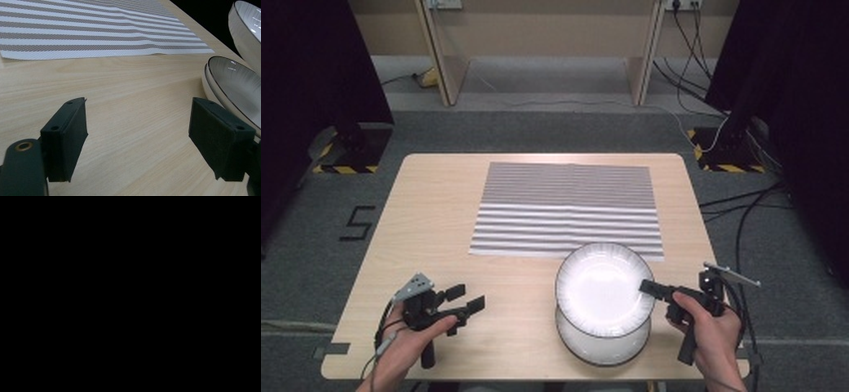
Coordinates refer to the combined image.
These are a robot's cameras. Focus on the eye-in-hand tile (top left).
does the spot at column 251, row 184 exceed 1 inch in distance from the camera
Yes.

What's the distance to the spot at column 40, row 142 from the camera position? Use inches. Round it.
I'd say 3 inches.

What depth does the camera see the spot at column 214, row 64 at? Use inches. Round it.
Roughly 12 inches from the viewpoint.

Identify the one closer to the camera: the spot at column 172, row 24 or the spot at column 19, row 72.
Pretty sure it's the spot at column 19, row 72.

Tell me how far into the scene the spot at column 32, row 116 sits, measured from the camera. Use inches. Round it.
6 inches from the camera.

Has the spot at column 194, row 166 got more than 4 inches of space between it and the camera?
Yes.

Please determine how far apart the spot at column 194, row 166 and the spot at column 251, row 184 are. Use inches. Round it.
Estimated: 5 inches.

